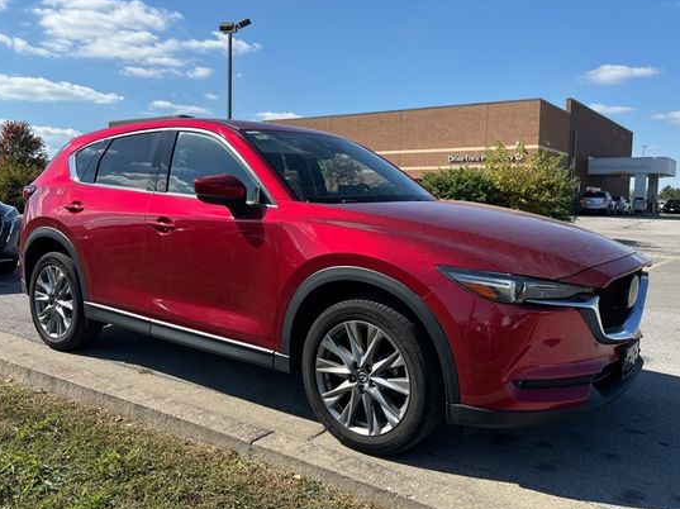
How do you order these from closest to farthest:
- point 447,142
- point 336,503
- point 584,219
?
point 336,503
point 584,219
point 447,142

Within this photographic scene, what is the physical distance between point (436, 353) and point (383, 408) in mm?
408

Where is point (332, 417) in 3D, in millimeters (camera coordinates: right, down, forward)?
(-40, 844, 3382)

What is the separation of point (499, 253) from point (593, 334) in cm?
57

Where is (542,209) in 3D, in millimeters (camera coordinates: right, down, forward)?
(5049, -1121, 16255)

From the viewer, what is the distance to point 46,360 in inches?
185

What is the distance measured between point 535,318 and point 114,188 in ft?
10.1

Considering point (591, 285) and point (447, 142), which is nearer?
point (591, 285)

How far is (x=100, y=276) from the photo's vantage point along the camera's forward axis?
4551mm

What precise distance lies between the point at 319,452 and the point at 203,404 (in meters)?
1.00

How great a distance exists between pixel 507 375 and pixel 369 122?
170 feet

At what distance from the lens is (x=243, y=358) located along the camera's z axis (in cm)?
371

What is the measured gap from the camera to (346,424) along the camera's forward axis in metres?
3.34

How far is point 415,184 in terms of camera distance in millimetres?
4634

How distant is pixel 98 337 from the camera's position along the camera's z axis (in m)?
5.31

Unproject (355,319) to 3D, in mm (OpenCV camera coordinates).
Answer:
(75, 324, 3240)

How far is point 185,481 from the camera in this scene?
2.98 m

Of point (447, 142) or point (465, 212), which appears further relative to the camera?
point (447, 142)

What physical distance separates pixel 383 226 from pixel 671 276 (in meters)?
9.61

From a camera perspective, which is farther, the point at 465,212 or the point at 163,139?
the point at 163,139

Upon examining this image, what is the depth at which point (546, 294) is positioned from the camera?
2.88 meters

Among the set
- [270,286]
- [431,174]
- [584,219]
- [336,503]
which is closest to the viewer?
[336,503]

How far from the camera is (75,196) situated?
15.8ft
